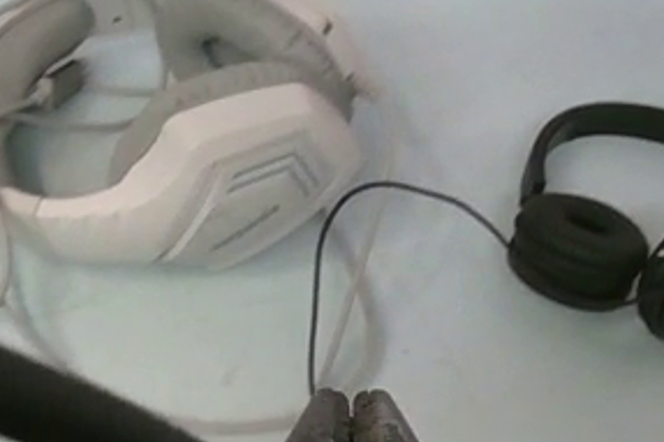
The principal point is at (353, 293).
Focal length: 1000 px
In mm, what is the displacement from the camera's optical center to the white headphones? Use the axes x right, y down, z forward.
-50, -64, 436
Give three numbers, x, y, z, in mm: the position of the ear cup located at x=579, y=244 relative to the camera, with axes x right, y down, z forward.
110, -24, 485
